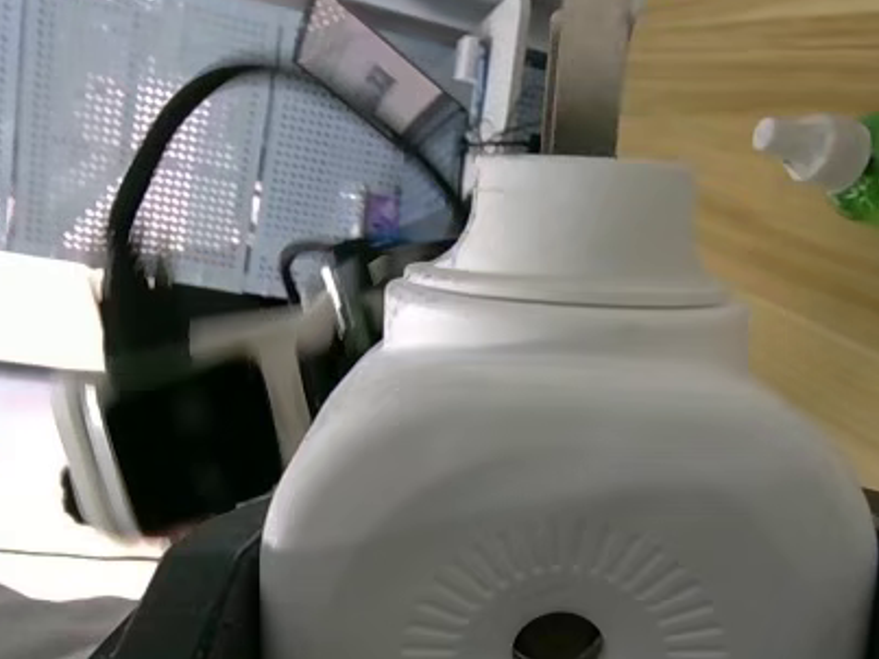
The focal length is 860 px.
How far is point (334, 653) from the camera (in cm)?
7.4
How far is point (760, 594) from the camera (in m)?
0.074
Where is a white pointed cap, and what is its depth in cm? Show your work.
Position in the image: (825, 151)
Opposite edges: (762, 152), (869, 152)
Size in pixels = 869 − 762 = 107 px
Real size ≈ 4.0 cm
Depth = focal length × real size ÷ size in pixels = 860 × 4.0 ÷ 107 = 32.1 cm
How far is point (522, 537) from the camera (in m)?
0.074
